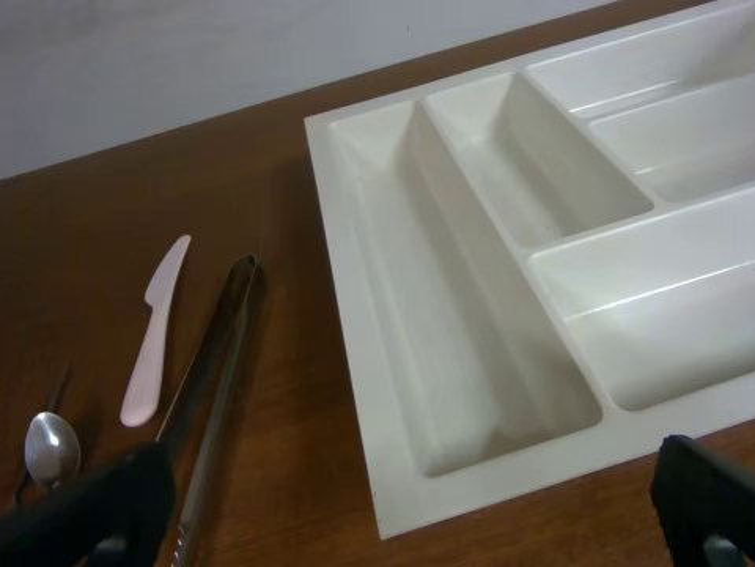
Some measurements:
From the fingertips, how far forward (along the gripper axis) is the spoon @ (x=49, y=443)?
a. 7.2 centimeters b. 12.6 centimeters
b. 12.6 centimeters

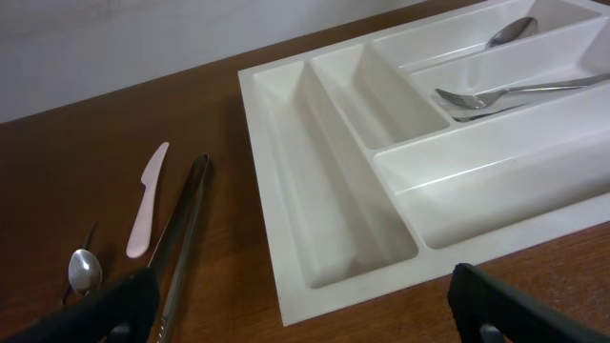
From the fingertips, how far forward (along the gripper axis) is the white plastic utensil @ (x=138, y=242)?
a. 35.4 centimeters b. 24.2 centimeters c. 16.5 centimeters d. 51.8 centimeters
c. 16.5 centimeters

